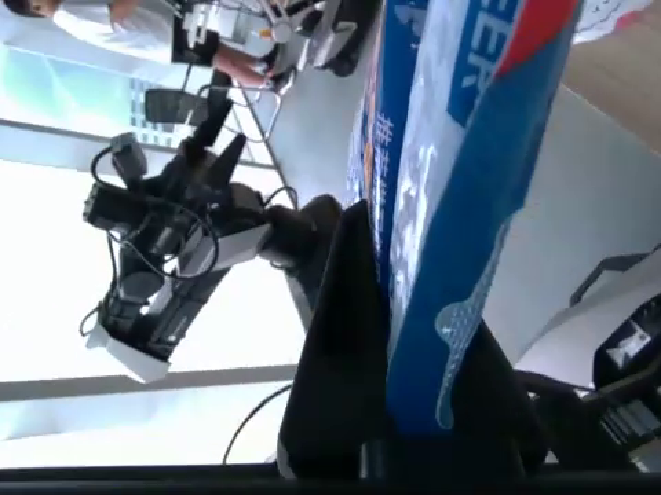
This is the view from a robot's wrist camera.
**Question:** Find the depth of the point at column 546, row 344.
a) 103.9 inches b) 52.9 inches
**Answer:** b

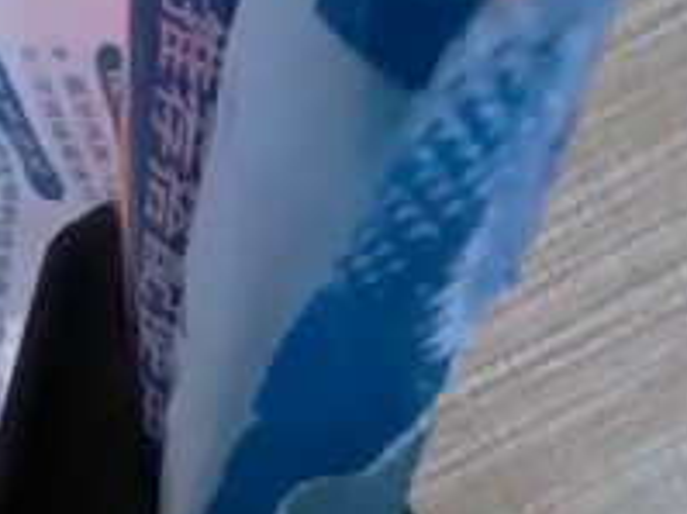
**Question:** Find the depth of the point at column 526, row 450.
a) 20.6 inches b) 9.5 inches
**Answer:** b

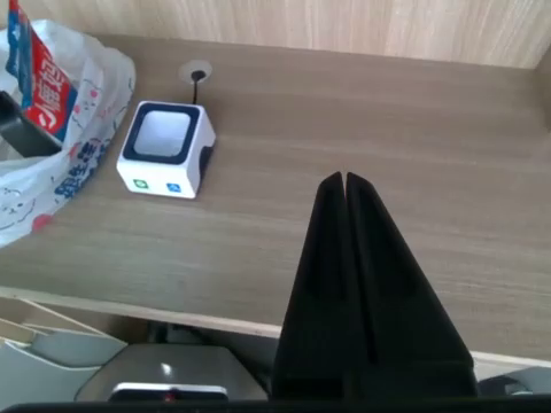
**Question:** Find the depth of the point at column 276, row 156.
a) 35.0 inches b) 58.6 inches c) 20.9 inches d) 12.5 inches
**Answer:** c

